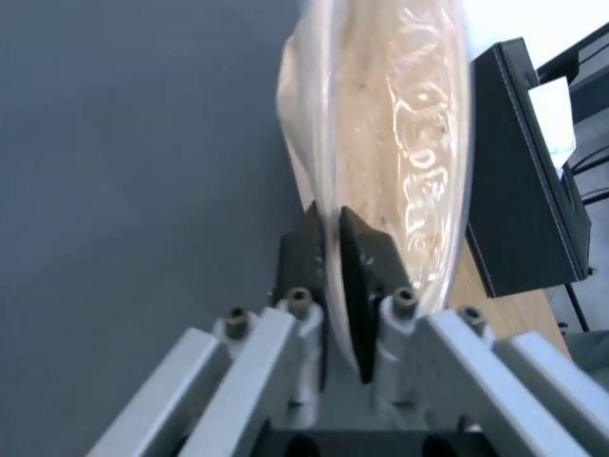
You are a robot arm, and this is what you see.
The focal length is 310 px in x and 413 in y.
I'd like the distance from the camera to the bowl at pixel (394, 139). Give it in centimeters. 18.8 centimeters
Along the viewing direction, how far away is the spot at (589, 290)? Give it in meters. 2.159 meters
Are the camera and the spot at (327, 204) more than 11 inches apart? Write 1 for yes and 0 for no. 0
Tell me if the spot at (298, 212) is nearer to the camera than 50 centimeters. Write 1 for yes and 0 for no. 1
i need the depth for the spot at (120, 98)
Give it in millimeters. 166 millimeters
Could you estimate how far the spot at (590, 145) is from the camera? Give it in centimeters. 206.6 centimeters
